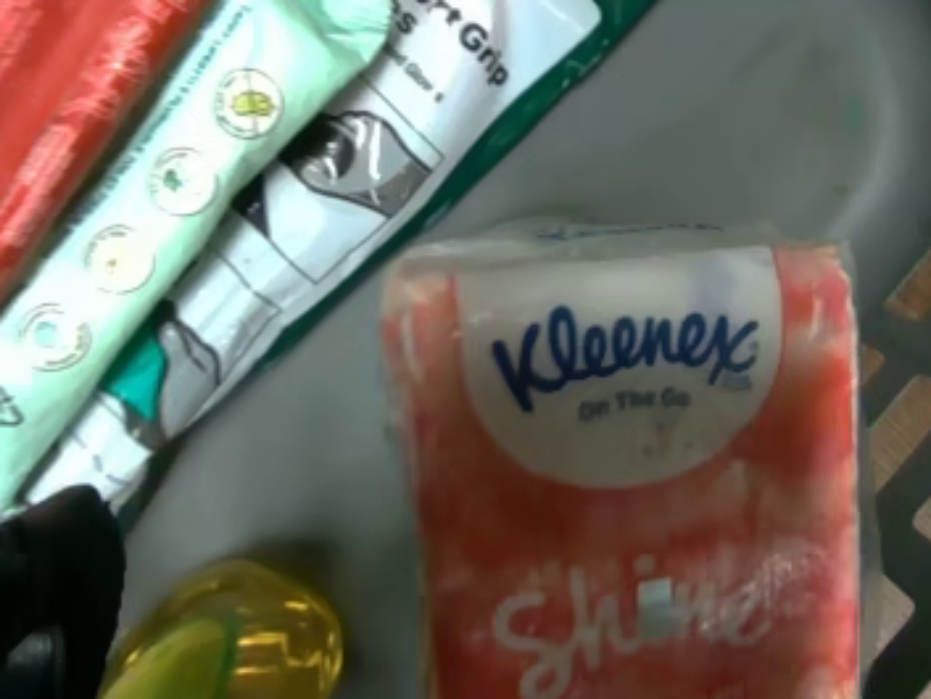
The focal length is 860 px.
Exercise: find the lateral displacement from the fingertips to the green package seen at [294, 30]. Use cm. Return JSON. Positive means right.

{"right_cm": -4.5}

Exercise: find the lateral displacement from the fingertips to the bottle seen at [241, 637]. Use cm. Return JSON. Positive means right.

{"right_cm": -5.9}

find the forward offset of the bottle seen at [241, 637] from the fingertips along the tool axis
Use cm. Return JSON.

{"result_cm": 4.6}

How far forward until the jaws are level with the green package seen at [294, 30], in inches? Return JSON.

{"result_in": 3.4}

